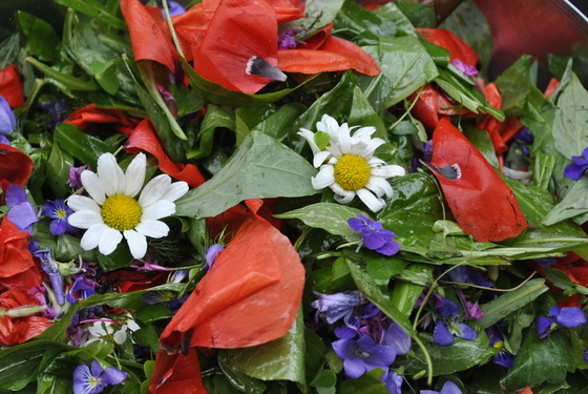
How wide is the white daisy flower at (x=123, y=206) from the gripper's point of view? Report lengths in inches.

1.5 in

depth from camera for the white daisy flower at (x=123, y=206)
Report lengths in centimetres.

23.2 cm

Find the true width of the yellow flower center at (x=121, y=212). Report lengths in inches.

0.5 in

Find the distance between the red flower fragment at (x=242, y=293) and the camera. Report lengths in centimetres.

20.9 cm

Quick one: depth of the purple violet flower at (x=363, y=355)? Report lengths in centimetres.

21.7 cm

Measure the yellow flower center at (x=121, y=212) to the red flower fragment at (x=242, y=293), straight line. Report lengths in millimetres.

49 mm

